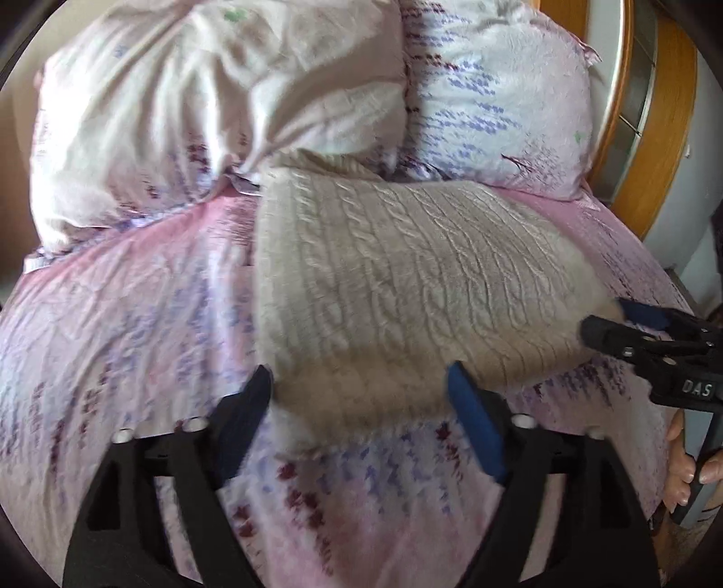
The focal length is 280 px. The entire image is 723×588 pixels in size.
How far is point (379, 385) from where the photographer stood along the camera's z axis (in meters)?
0.119

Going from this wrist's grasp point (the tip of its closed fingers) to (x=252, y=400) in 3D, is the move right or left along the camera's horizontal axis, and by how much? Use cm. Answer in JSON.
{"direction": "left", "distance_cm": 3.8}

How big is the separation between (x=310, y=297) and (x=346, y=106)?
21.1 cm

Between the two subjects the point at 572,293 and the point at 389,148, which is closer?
the point at 572,293

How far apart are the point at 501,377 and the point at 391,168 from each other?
0.815 ft

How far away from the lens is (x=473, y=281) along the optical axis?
0.155m

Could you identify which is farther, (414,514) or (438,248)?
(438,248)

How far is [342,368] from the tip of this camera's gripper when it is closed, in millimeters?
10

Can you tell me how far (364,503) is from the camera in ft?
0.350

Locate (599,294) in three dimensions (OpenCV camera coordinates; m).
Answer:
(0.184, 0.001, 0.155)

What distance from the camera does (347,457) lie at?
0.124 meters

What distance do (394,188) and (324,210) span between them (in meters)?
0.067

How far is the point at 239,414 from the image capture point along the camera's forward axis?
3.07 inches

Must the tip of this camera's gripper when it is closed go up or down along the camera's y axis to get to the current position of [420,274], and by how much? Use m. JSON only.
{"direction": "up", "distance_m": 0.045}

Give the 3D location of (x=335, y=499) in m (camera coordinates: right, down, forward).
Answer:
(-0.012, 0.098, 0.107)

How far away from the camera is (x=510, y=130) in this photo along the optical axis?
0.285 meters

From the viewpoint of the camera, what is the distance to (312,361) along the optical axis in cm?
12.5

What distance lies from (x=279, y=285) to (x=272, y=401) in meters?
0.059

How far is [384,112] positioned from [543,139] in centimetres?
24.3

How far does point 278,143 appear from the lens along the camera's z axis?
0.765 ft

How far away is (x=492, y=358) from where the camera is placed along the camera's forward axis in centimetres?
13.1

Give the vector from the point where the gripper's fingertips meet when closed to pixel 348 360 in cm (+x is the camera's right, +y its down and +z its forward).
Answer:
(-0.5, -0.4, -0.3)

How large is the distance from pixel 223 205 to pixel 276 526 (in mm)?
289

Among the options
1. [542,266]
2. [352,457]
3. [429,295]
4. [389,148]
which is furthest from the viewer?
[389,148]

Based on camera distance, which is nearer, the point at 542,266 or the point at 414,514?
the point at 414,514

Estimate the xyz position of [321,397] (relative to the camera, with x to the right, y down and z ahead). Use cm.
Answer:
(-1.6, 4.4, 11.3)

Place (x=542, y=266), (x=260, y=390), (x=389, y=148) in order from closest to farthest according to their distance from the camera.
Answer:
(x=260, y=390)
(x=542, y=266)
(x=389, y=148)
